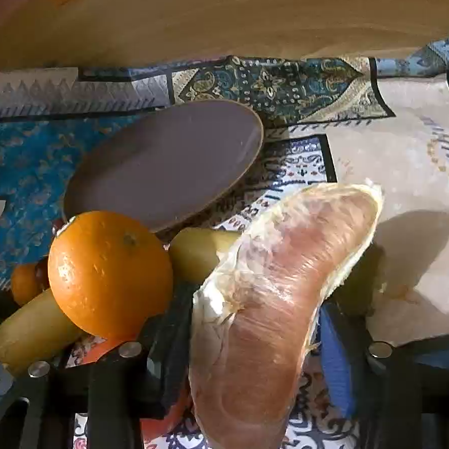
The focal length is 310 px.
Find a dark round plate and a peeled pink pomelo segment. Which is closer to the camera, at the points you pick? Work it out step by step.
Dark round plate: pixel (172, 162), depth ~ 27.6 cm
Peeled pink pomelo segment: pixel (256, 305), depth ~ 10.1 cm
Comparison: 10.1 < 27.6
Closer to the camera: peeled pink pomelo segment
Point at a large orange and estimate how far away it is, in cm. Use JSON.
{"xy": [110, 278], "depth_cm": 11.3}
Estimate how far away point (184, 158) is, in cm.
27.6
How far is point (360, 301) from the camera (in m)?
0.136
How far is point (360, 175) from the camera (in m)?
0.216
